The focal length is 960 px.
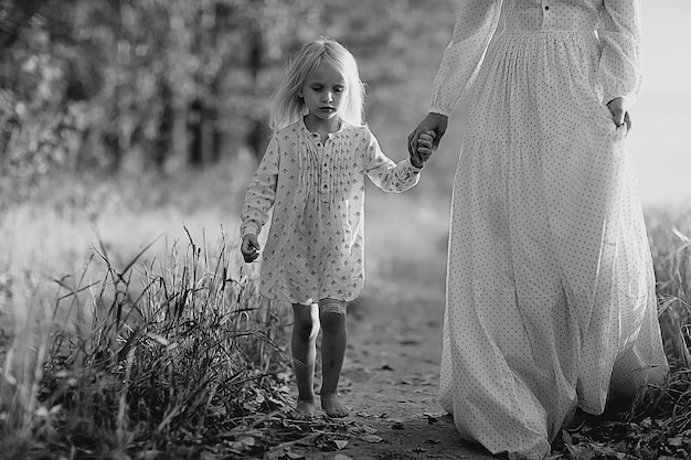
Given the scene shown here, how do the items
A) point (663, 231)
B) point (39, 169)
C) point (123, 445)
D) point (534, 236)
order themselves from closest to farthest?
point (123, 445) → point (534, 236) → point (663, 231) → point (39, 169)

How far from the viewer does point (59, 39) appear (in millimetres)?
12375

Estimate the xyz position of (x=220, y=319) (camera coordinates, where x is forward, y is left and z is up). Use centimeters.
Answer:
(378, 49, -35)

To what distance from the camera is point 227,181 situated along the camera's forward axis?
13.4 m

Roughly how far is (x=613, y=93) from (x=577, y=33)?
0.30 m

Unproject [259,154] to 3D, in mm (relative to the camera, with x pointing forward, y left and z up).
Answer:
(16594, 1473, 1293)

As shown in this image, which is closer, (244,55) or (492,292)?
(492,292)

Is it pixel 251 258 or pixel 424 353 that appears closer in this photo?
pixel 251 258

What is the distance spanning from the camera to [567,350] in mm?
3668

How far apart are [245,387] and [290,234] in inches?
25.5

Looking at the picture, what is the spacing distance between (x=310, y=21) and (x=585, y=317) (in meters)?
10.7

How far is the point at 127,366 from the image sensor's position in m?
3.26

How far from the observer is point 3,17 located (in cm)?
968

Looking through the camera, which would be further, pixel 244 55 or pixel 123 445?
pixel 244 55

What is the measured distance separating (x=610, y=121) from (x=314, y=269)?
1.31 metres

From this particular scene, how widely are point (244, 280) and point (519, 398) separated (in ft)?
5.19

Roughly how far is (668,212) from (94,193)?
19.9ft

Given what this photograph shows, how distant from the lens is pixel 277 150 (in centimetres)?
403

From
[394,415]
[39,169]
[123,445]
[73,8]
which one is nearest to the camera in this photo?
[123,445]

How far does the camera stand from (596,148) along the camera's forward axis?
3586 mm

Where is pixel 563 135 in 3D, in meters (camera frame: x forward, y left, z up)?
(3.63, -0.82, 0.36)

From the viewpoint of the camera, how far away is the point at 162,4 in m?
12.3

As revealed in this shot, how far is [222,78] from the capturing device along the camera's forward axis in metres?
15.3
